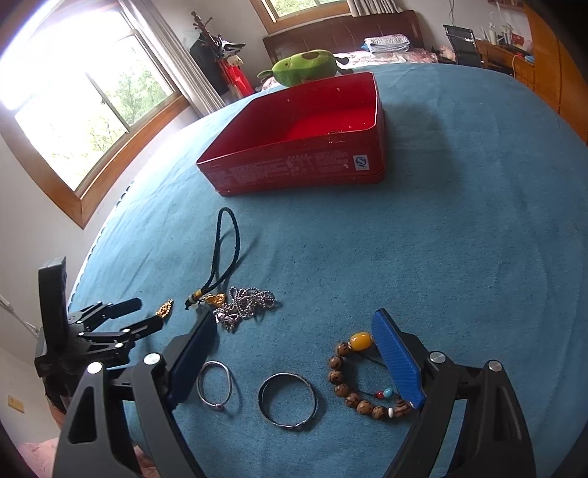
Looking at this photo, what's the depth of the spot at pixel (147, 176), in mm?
Depth: 632 mm.
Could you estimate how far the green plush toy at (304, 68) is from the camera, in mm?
Somewhere near 451 mm.
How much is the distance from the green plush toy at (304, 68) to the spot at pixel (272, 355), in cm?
Roughly 63.3 cm in a straight line.
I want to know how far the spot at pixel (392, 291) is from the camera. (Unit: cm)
16.7 cm, roughly.
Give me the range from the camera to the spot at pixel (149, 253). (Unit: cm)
Its depth is about 33.9 cm.
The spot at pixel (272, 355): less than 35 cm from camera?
yes
